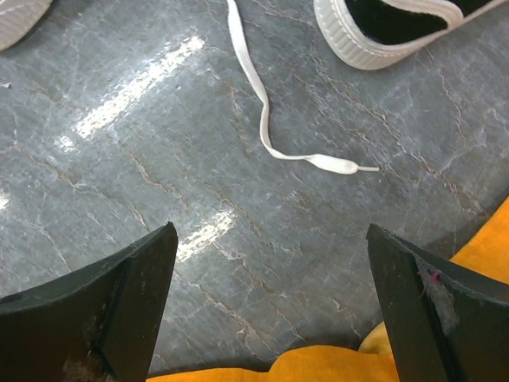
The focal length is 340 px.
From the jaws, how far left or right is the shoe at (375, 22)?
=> Best guess: 0.055 m to the right.
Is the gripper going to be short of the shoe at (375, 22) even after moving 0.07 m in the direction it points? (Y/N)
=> Y
